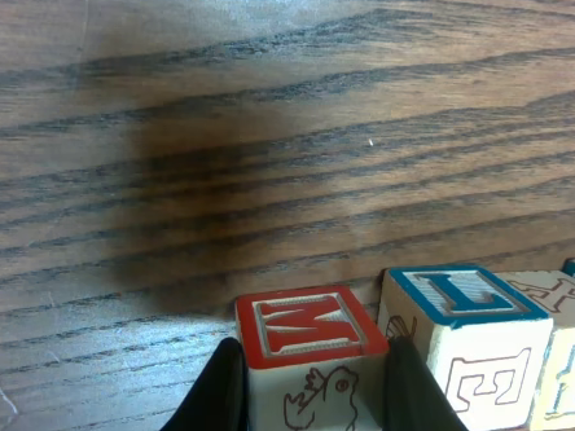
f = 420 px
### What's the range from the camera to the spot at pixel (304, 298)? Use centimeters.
10.6cm

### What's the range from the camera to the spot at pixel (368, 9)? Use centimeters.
9.3cm

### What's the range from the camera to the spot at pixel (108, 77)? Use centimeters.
8.8cm

